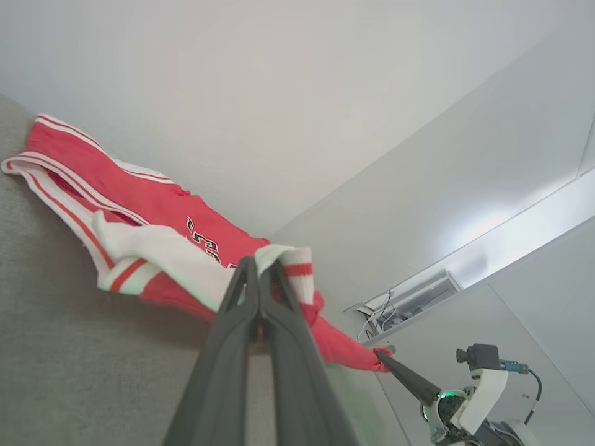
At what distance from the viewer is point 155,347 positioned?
0.204 m

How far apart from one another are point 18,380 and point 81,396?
3.2 cm

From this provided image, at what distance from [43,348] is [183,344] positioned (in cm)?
9.8

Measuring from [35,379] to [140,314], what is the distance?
76mm

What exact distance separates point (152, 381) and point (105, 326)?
0.047 m

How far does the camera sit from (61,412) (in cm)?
13.8

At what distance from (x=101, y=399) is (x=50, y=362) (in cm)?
3.5

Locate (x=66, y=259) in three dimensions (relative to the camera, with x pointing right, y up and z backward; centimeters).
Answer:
(-15.2, -2.5, -18.3)

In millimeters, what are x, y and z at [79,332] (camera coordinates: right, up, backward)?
(-129, -66, -165)

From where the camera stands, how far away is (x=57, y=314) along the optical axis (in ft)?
0.526

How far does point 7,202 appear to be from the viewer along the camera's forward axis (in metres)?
0.170

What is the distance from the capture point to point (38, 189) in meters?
0.188

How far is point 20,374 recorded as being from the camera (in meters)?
0.131

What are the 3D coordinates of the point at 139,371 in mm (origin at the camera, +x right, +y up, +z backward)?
(-101, -96, -185)

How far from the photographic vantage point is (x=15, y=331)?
0.453 ft

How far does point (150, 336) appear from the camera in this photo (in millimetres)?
206

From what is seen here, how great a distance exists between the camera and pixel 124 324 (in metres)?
0.193

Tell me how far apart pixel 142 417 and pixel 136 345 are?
0.044m
